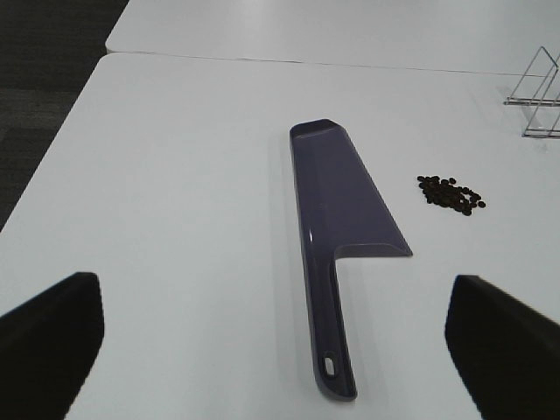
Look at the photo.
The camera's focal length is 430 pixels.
(1) what is distance of pixel (x=297, y=288) to the camera
Answer in cm.
Solution: 40.5
(2) what is distance of pixel (x=89, y=400) to the camera
Answer in cm.
Solution: 33.3
(3) what is distance of pixel (x=529, y=208) to the camera
Answer in cm.
Solution: 48.3
(4) what is distance of pixel (x=14, y=127) to the camera
Answer in cm.
Solution: 163.2
(5) what is distance of pixel (x=394, y=213) to the camera
Answer in cm.
Solution: 46.9
(6) what is distance of pixel (x=387, y=178) to the camera
Answer in cm.
Solution: 50.3
